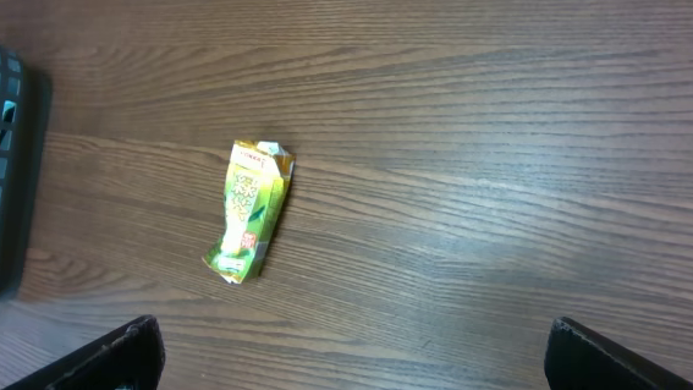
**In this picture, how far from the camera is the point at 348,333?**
The point at 348,333 sits about 14.8 inches away.

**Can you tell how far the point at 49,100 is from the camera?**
About 22.3 inches.

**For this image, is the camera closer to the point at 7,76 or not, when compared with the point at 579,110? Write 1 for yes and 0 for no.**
0

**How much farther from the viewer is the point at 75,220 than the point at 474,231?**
Roughly 7.1 inches farther from the camera.

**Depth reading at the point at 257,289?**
It's roughly 16.3 inches from the lens.

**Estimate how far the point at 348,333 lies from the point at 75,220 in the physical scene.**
About 15.8 inches apart.

